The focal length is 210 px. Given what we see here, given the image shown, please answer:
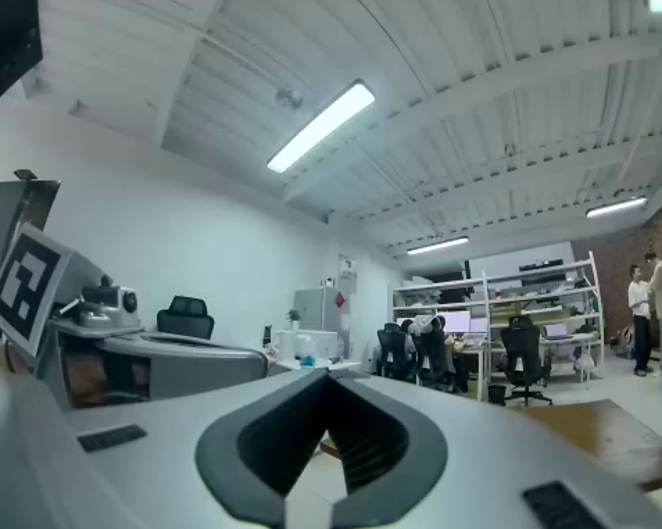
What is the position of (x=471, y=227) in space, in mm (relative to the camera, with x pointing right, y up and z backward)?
(2759, 734, -3631)

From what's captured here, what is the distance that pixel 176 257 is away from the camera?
1794 mm

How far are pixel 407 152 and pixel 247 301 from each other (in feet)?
8.197

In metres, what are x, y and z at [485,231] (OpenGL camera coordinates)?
(3.014, 0.648, -3.525)

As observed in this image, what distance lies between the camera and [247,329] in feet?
7.242

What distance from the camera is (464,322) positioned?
9.871ft

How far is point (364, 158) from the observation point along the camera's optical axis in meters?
2.265

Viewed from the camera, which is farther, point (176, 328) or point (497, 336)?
point (497, 336)

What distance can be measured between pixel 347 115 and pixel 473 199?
2.178m

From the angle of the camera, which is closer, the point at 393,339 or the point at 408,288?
the point at 393,339

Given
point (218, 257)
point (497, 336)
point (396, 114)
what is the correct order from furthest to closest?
point (497, 336), point (218, 257), point (396, 114)

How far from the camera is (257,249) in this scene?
2.489m

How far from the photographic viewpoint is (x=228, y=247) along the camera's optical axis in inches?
87.15

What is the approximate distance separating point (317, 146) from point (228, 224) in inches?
53.00

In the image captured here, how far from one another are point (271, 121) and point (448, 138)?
5.989 ft

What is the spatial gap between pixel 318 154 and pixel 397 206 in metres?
1.594

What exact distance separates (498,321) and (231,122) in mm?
4656

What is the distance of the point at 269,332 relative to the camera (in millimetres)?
2397

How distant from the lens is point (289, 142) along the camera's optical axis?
5.083ft

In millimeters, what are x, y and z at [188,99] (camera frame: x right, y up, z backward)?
(-1325, 1544, -1393)

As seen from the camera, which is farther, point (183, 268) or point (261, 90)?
point (183, 268)

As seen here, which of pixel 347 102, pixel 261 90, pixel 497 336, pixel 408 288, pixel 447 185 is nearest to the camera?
pixel 347 102

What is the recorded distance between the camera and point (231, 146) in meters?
2.052
